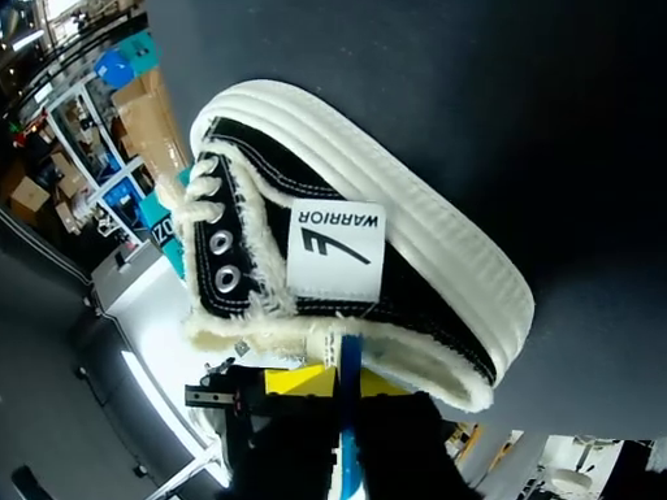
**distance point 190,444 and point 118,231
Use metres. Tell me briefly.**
approx 2.65 metres

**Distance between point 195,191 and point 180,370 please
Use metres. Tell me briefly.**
3.52 metres or so.

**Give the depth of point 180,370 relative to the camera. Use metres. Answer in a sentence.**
It's 2.74 metres away.

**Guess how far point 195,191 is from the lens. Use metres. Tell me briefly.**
0.13 metres, roughly.

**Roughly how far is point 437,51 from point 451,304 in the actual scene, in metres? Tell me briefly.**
Looks like 0.09 metres.

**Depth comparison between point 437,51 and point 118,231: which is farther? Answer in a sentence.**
That would be point 118,231.

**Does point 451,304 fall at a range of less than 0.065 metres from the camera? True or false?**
False.

